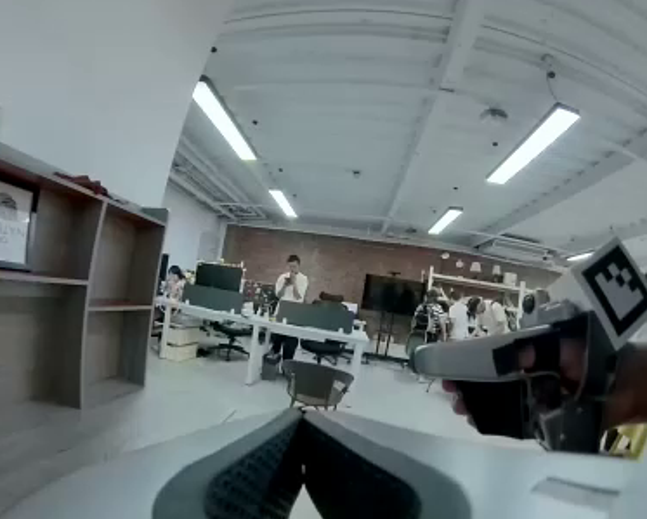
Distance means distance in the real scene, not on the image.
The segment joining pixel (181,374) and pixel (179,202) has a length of 309cm.
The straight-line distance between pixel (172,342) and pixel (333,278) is 303cm.
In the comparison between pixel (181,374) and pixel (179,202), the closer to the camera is pixel (181,374).
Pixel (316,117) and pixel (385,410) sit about 328cm from each other.
